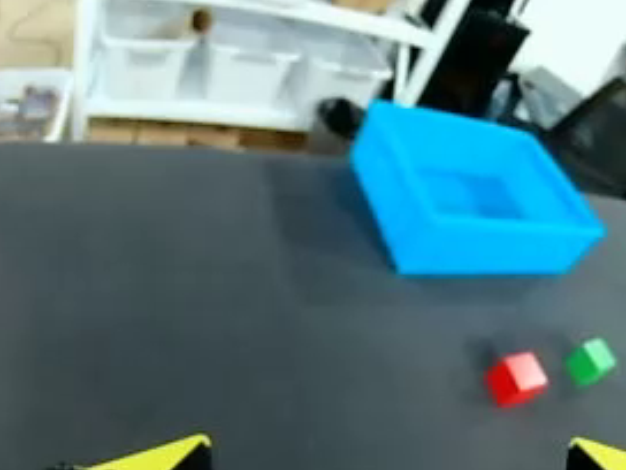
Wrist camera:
Query: What's the depth of the spot at pixel <551, 360> in this frame? A rough figure will do.
Result: approx. 0.4 metres
Query: What's the depth of the spot at pixel <470, 72> in this frame? A rough figure will do.
Result: approx. 1.8 metres
Query: What's the depth of the spot at pixel <125, 10> in this frame? A rough figure will do.
Result: approx. 1.4 metres
Query: What's the depth of the spot at pixel <21, 58> in this frame? A rough figure will do.
Result: approx. 1.7 metres
Query: What's the depth of the spot at pixel <169, 164> in this frame? A rough figure will do.
Result: approx. 0.4 metres
